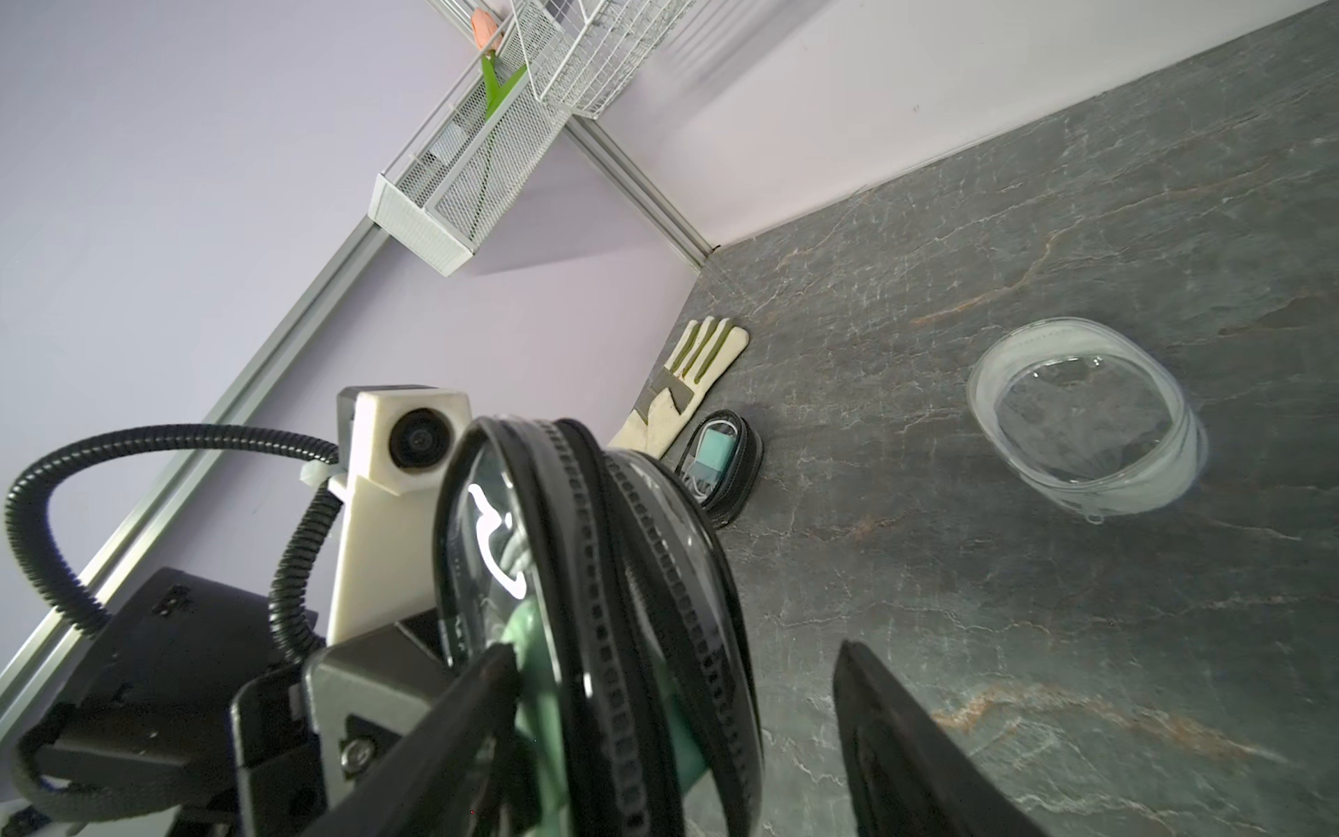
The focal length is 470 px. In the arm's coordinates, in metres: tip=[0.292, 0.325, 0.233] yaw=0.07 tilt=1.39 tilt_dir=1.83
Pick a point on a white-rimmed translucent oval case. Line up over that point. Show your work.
White-rimmed translucent oval case: at (1131, 493)
Spot straight below the gripper: (1058, 835)
Gap right in the image ≈ 0.095 m
Gap up in the image ≈ 0.100 m
Image right, in the arm's axes = (cos(yaw), sin(yaw)) = (cos(0.07), sin(0.07)) = (0.998, 0.070)
Image up, in the arm's axes = (-sin(yaw), cos(yaw)) = (-0.070, 0.998)
Move = gap right · image right + gap up · image up = 0.095 · (0.998, 0.070) + 0.100 · (-0.070, 0.998) = (0.088, 0.106) m
Goal = tip + move = (0.292, 0.325) + (0.088, 0.106) = (0.380, 0.431) m
Distance to move = √(0.088² + 0.106²) = 0.138 m
Lined up to begin with (within 0.02 m)? 0.138 ≥ 0.02, so no
